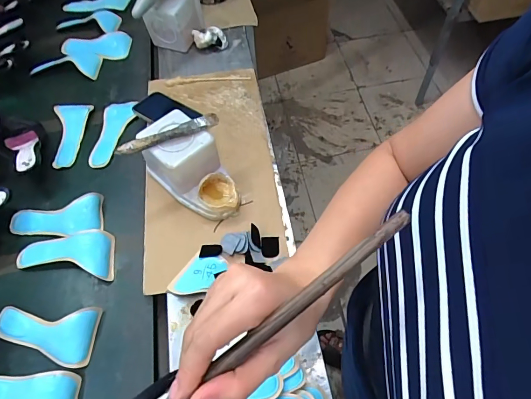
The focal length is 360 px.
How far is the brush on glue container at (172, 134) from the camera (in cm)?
62.2
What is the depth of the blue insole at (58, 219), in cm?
70.0
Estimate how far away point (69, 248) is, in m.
0.652
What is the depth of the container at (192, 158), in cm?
65.2
